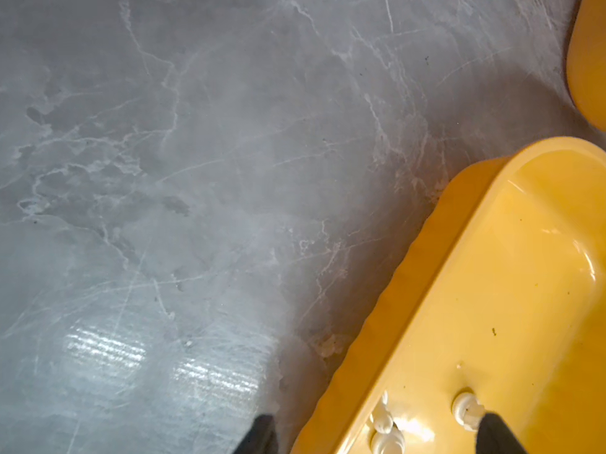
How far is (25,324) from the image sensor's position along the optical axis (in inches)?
8.33

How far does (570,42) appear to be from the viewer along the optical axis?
0.745ft

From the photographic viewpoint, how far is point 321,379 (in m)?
0.24

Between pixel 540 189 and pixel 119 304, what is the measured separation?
233 millimetres

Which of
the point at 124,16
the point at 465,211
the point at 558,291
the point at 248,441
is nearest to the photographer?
the point at 248,441

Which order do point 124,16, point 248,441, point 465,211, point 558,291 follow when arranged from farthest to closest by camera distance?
1. point 558,291
2. point 124,16
3. point 465,211
4. point 248,441

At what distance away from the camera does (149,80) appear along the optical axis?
204mm

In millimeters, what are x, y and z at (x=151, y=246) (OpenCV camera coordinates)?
(-68, 8, 214)

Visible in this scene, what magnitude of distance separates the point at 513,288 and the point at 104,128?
0.24 m

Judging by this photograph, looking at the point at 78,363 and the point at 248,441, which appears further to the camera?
the point at 78,363

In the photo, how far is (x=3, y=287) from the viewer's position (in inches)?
8.19

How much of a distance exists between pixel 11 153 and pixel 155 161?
0.178ft

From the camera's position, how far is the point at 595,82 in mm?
206

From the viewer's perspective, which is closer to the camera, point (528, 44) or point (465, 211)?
point (465, 211)

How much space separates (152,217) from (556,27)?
255mm

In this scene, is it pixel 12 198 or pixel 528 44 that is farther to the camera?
pixel 528 44

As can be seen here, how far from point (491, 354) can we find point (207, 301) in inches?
6.75

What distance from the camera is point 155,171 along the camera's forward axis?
0.21 meters

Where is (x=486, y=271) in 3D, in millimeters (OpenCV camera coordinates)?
(113, 26, 242)

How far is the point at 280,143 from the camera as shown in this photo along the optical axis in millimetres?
216

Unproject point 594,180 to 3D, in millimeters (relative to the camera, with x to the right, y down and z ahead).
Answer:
(150, -22, 189)

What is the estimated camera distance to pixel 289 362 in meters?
0.23

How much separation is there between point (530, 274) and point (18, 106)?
27.8cm
